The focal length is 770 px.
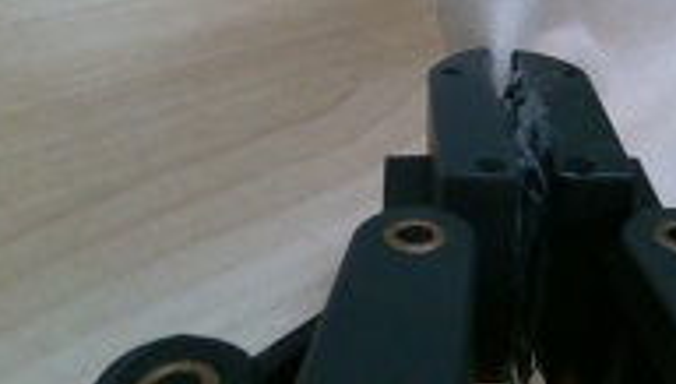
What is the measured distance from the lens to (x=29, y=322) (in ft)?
0.493

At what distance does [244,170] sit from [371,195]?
2.9 centimetres

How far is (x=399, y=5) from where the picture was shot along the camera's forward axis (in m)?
0.208

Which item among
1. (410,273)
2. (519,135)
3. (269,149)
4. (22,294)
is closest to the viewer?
(410,273)

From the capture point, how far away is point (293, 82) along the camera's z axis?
0.618 ft

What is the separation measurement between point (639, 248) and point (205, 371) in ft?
0.129

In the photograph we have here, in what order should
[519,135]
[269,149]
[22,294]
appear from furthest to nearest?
[269,149] > [22,294] > [519,135]

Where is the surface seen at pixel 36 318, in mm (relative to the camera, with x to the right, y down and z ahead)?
(-55, 23, 151)

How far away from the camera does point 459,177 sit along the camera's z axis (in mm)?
78

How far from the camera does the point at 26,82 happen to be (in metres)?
0.177

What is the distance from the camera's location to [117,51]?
185mm

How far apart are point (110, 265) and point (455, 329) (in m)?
0.110

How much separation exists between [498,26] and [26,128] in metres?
0.111

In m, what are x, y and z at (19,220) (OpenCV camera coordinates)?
(-0.062, 0.005, 0.160)

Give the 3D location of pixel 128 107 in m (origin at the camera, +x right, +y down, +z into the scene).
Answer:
(-0.047, -0.019, 0.178)

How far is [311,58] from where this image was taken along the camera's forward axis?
0.634 feet

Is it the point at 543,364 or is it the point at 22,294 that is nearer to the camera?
the point at 543,364

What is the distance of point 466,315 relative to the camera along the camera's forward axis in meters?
0.064

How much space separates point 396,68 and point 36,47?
0.280ft

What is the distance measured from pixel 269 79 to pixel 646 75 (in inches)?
3.64

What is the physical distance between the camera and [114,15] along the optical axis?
0.626ft

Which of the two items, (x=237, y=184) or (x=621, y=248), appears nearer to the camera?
(x=621, y=248)
